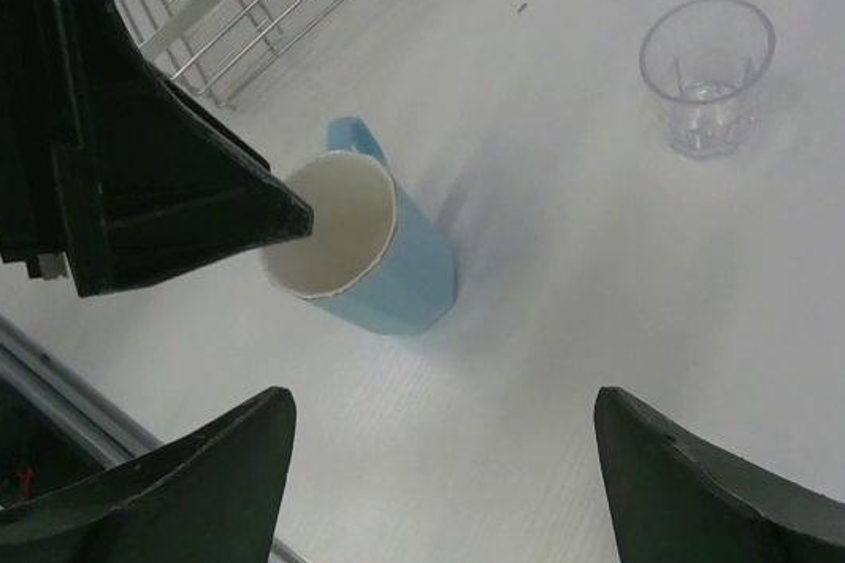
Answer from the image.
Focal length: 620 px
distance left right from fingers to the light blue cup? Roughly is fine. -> 35mm to the left.
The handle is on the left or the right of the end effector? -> Left.
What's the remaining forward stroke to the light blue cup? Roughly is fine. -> Around 127mm.
